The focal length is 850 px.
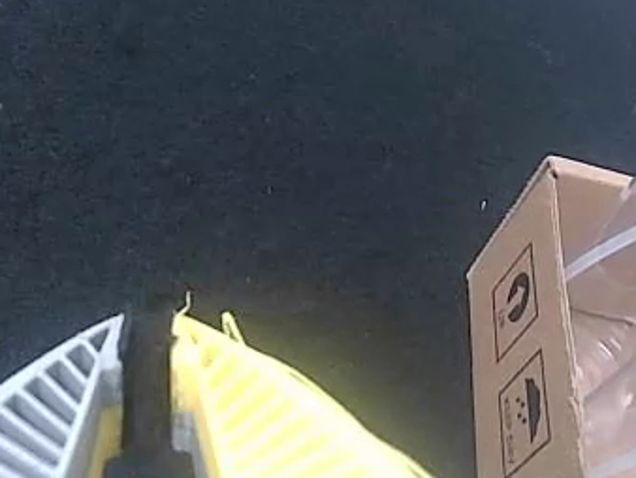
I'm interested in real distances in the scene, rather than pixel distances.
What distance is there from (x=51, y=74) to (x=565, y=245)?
16.9 cm

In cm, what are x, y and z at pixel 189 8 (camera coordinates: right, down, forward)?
(-4.8, -8.7, 31.5)

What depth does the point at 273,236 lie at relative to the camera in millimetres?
264

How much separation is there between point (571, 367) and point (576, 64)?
0.204 meters

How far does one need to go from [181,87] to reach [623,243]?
15.4 centimetres

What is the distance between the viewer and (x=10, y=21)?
28.4cm

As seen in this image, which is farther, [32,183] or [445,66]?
[445,66]

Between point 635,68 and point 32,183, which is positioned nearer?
point 32,183

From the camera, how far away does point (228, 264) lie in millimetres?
253

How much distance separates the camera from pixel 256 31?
31.8 centimetres

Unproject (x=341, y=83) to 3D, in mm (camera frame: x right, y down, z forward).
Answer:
(9, -57, 314)

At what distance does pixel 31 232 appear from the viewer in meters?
0.239

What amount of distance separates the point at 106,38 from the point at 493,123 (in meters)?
0.146

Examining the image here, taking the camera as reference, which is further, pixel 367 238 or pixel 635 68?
pixel 635 68

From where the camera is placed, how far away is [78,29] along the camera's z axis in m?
0.292

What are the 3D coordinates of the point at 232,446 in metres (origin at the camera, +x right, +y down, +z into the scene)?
(-0.010, 0.025, 0.103)

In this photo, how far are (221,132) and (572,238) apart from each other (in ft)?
0.378

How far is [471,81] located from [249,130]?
0.099 metres

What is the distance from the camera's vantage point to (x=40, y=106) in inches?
10.49

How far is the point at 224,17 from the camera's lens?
1.043 ft

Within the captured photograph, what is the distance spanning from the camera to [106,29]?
29.6cm
